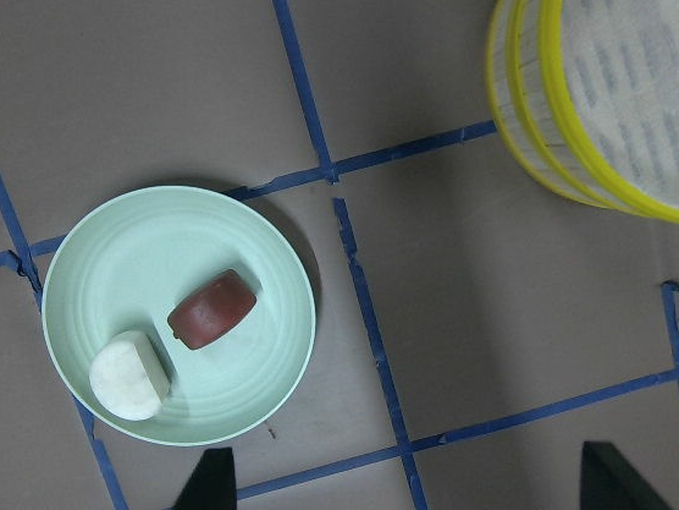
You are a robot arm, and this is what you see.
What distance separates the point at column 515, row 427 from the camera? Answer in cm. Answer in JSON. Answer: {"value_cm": 47.2}
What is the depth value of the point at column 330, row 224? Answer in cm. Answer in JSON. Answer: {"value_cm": 44.1}
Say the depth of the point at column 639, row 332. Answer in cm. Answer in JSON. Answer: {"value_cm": 45.8}
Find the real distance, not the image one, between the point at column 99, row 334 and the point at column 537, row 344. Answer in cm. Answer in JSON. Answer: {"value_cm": 35.1}
